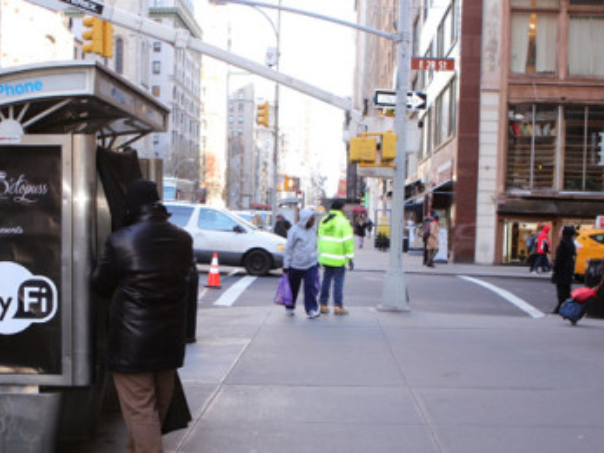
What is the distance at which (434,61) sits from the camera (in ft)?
51.4

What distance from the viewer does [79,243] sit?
4265 millimetres

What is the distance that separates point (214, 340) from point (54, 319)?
4.92m

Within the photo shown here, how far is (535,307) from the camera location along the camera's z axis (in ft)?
47.9

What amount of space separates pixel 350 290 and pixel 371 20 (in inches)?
2124

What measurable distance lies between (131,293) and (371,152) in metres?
8.37

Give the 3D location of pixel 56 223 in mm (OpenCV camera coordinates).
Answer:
(-1342, -14, 4275)

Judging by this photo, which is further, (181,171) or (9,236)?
(181,171)

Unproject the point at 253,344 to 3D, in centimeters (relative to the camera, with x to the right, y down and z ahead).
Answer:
(-55, 132, 889)

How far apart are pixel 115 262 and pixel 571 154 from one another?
84.3ft

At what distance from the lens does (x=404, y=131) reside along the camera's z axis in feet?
42.4

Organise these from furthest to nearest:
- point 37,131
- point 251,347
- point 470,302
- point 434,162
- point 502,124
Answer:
point 434,162, point 502,124, point 470,302, point 251,347, point 37,131

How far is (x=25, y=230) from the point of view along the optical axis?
4.28 m

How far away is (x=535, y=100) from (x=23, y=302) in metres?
25.3

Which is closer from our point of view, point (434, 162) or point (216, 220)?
point (216, 220)

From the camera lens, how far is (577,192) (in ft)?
89.7

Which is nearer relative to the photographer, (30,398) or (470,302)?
(30,398)

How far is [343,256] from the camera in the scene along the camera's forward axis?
11.1 metres

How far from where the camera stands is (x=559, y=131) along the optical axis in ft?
89.6

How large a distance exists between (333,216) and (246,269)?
7.79 m

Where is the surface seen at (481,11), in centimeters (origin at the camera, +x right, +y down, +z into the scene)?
(613, -737, 2738)

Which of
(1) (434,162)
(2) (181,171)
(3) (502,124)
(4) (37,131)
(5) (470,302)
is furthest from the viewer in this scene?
(2) (181,171)

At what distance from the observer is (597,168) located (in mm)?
27571
